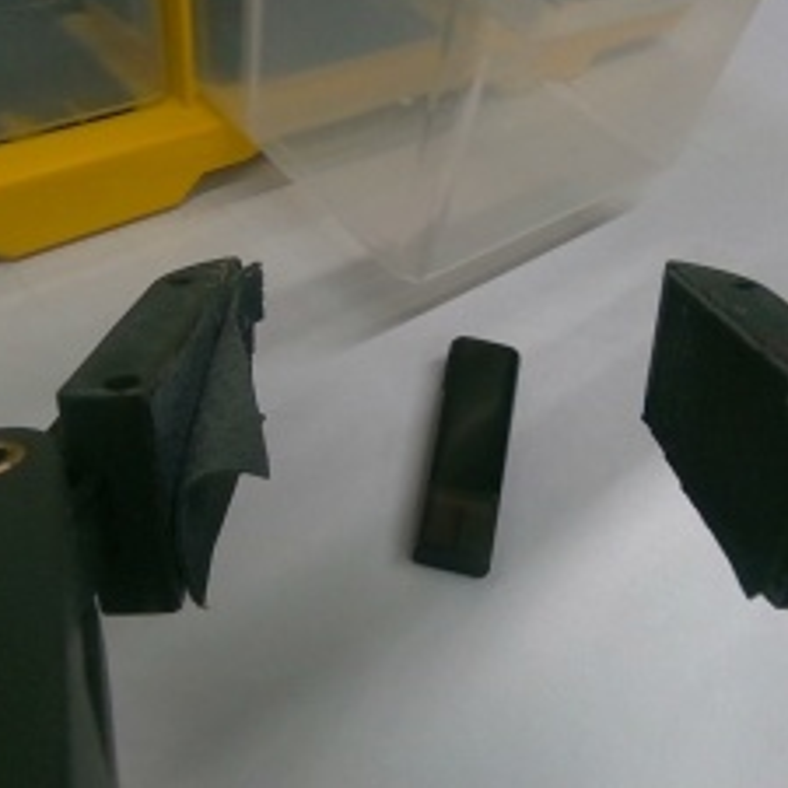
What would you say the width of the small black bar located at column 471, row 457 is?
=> 0.7 in
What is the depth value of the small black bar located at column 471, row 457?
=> 6.7 in
